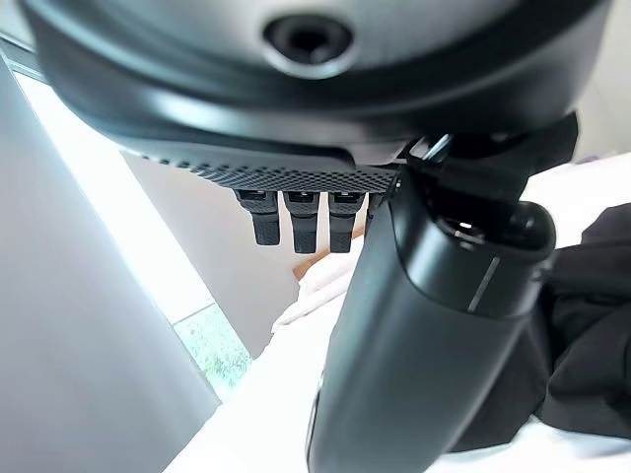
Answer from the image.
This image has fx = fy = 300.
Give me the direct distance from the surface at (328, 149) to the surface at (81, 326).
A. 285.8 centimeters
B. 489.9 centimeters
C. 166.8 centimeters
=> C
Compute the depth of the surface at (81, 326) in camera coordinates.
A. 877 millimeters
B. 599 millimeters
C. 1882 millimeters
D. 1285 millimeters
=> D
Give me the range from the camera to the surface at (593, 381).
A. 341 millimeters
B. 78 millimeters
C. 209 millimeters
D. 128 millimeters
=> C
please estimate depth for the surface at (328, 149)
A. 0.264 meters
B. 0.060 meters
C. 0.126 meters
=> B
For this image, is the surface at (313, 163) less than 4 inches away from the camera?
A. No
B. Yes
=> B
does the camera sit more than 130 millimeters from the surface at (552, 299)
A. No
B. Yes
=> B
